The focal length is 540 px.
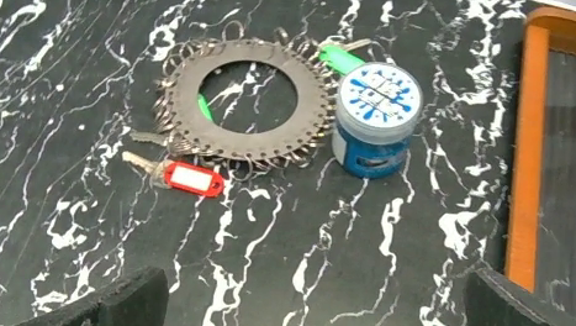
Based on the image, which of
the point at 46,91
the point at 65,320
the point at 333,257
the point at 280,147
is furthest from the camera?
the point at 46,91

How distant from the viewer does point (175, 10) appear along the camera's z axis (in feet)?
1.777

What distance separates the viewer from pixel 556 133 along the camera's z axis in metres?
0.460

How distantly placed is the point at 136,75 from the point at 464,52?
1.007ft

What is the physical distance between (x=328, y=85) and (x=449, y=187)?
142mm

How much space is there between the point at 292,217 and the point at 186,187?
8.8 centimetres

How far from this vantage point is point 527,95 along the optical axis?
18.04 inches

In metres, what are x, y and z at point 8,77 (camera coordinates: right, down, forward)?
(-0.242, -0.073, 0.499)

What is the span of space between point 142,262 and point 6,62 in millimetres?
236

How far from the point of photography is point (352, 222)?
0.423 metres

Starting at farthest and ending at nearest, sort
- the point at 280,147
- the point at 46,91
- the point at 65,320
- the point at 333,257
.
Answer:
1. the point at 46,91
2. the point at 280,147
3. the point at 333,257
4. the point at 65,320

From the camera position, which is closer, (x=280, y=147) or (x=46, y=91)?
(x=280, y=147)

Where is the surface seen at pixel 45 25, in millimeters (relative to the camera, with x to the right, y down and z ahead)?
(-222, -125, 531)

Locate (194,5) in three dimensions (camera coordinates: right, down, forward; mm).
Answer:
(-89, -151, 546)

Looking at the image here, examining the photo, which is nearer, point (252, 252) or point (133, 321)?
point (133, 321)

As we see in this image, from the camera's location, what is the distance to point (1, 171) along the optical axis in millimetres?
450

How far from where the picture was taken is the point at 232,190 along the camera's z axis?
0.439m

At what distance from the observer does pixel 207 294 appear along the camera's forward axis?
39.4 cm

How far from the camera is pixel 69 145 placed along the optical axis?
1.517 ft

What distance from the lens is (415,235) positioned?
0.416 meters

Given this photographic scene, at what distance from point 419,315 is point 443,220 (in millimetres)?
83

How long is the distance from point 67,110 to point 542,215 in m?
0.409

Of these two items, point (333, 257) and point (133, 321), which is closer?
point (133, 321)
